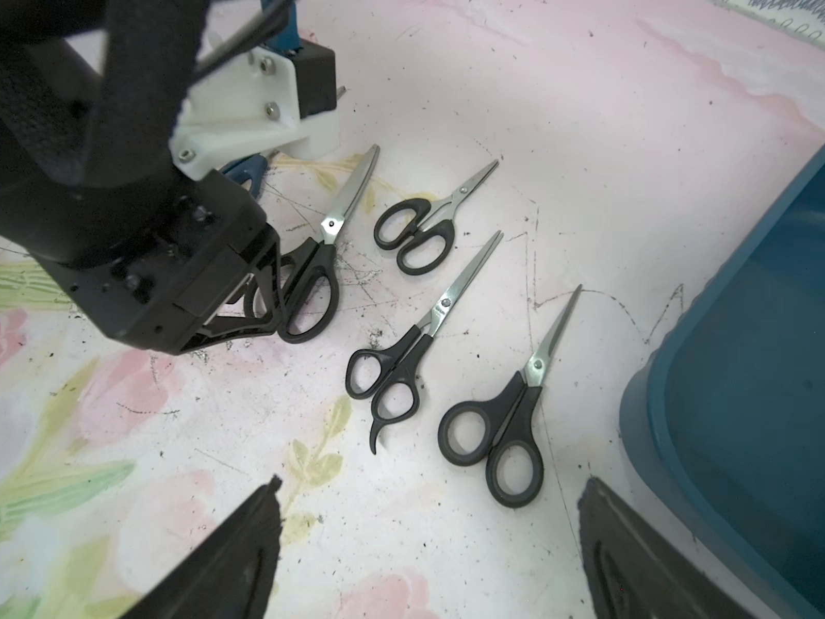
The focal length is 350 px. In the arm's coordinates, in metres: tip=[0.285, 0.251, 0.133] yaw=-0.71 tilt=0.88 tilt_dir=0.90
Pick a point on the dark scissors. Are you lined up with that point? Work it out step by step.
Dark scissors: pixel (418, 230)
Where the gripper would land if lowered straight down: (436, 482)
Error right in the picture ~ -0.013 m
Error up in the picture ~ 0.159 m
Picture right, in the arm's axes = (cos(yaw), sin(yaw)) = (cos(-0.71), sin(-0.71)) = (0.758, -0.652)
Picture up, in the arm's axes = (-sin(yaw), cos(yaw)) = (0.652, 0.758)
Move = error right * picture right + error up * picture up = -0.013 * (0.758, -0.652) + 0.159 * (0.652, 0.758) = (0.094, 0.129) m
Goal = tip + move = (0.285, 0.251) + (0.094, 0.129) = (0.379, 0.380) m
Distance to move = sqrt(0.094**2 + 0.129**2) = 0.160 m
Lined up (within 0.02 m)? 0.160 >= 0.02, so no
